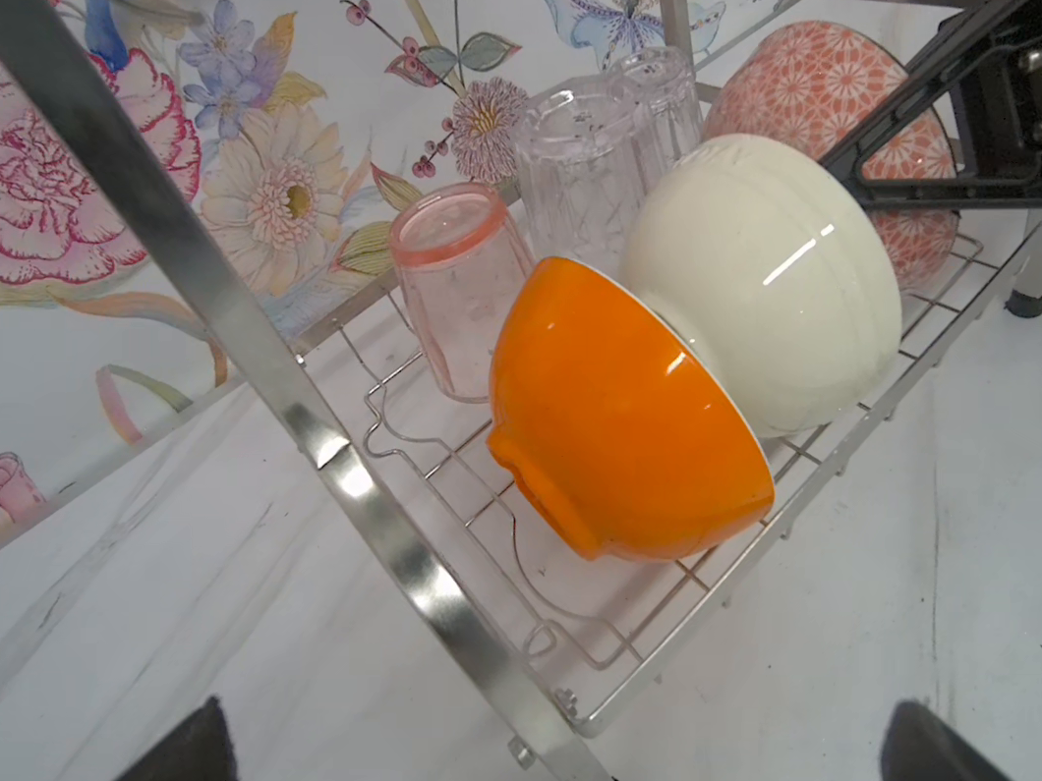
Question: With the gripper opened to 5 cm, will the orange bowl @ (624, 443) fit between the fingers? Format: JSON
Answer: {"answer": false}

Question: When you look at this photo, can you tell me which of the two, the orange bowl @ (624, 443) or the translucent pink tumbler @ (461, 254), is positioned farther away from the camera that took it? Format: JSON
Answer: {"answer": "translucent pink tumbler"}

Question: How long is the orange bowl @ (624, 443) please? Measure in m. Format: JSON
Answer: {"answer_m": 0.096}

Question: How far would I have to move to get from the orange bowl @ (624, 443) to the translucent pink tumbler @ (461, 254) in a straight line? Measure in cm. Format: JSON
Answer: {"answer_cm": 13.0}

